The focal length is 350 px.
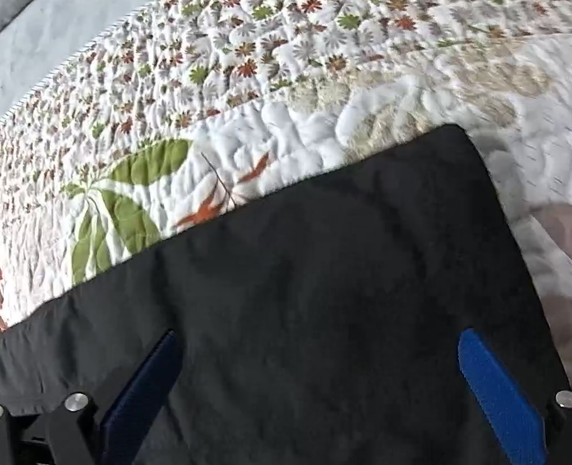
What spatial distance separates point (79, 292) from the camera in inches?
8.07

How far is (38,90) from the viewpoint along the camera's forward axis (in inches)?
11.91

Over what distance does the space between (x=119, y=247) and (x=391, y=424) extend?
0.19 metres

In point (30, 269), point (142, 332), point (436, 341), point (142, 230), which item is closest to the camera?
point (436, 341)

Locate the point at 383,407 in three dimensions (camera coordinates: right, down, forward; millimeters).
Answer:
(41, 77, 134)

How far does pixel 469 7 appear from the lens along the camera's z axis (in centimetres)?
16.1

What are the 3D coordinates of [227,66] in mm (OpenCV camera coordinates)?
(-40, -107, 204)

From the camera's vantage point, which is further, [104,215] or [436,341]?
[104,215]

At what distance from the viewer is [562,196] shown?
0.13m

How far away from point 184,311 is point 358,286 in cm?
9.1

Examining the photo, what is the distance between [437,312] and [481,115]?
103 millimetres

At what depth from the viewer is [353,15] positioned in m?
0.18

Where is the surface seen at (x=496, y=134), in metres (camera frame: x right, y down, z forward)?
(0.105, -0.050, 0.147)

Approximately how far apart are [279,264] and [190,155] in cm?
9.0

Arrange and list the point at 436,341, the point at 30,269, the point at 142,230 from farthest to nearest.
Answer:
the point at 30,269, the point at 142,230, the point at 436,341

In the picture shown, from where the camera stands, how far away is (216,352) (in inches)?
6.44

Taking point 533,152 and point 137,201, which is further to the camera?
point 137,201

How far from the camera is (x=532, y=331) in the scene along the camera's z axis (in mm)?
121

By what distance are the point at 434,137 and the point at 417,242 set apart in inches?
2.06

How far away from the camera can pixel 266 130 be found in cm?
18.9

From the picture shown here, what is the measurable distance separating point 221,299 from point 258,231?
0.04m

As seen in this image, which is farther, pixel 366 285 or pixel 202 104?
pixel 202 104

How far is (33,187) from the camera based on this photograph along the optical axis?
266mm
